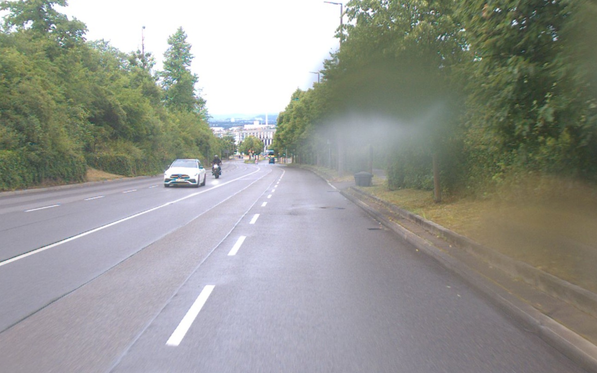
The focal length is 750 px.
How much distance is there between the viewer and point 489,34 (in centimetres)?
917

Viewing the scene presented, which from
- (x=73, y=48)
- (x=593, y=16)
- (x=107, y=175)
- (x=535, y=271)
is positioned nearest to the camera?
(x=593, y=16)

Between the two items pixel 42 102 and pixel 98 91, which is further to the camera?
pixel 98 91

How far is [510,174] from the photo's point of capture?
15061mm

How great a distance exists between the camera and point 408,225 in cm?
1610

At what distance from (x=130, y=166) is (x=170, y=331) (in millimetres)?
46083

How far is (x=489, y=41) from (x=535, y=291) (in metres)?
2.83

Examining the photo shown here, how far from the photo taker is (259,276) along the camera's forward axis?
9.93m

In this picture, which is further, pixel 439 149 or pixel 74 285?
pixel 439 149

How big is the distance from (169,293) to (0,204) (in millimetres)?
17613

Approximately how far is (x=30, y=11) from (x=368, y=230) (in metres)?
34.5

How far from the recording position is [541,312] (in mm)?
7131

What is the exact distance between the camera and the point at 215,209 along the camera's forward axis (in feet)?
76.2

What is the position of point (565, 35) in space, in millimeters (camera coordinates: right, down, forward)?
(2977, -1612, 8258)

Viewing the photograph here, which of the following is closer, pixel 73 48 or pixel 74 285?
pixel 74 285

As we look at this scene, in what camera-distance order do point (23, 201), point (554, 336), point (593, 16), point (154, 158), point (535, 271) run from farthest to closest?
point (154, 158), point (23, 201), point (535, 271), point (593, 16), point (554, 336)

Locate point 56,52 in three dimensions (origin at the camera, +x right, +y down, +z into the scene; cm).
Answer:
(-1418, -754, 4405)

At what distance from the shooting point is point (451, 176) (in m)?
21.1

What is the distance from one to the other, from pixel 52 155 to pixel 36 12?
1513 cm

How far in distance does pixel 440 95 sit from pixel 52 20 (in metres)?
32.9

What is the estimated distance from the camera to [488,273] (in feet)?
31.4

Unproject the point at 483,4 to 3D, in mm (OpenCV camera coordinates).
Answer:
(2347, -2188, 9373)

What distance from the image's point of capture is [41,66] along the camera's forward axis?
38019 mm
